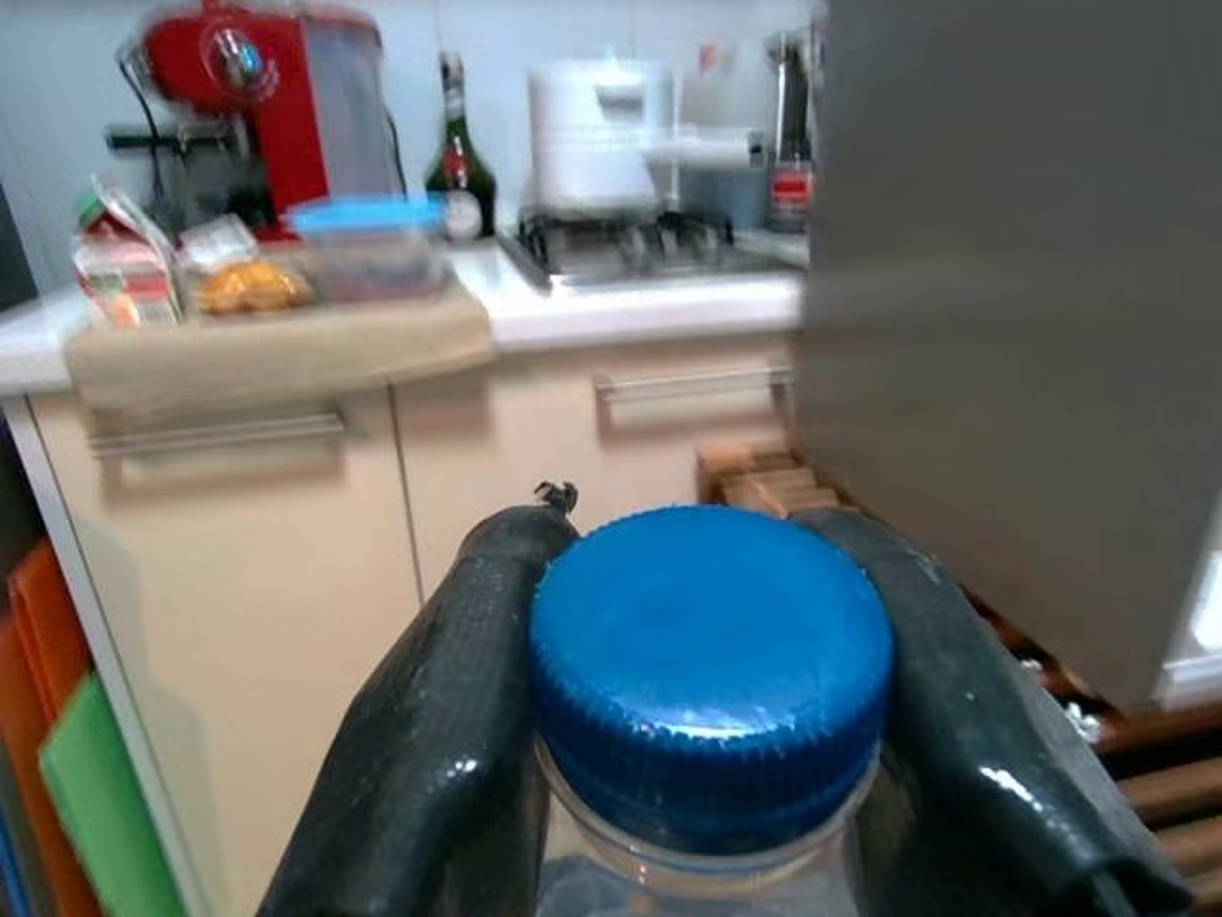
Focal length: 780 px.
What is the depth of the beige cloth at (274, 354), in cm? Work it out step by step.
Actual span ≈ 32.1 cm
Endpoints: (74, 381), (489, 327)
Span in pixels = √((489 − 74)² + (381 − 327)²) = 418 px
Distance = focal length × actual span / span in pixels = 780 × 32.1 / 418 = 59.9 cm
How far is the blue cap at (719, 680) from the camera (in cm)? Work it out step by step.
Actual span ≈ 2.9 cm
Endpoints: (533, 680), (888, 680)
Span in pixels = 888 − 533 = 355 px
Distance = focal length × actual span / span in pixels = 780 × 2.9 / 355 = 6.4 cm
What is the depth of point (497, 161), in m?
1.140
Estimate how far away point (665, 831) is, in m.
0.061
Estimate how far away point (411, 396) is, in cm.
69.0
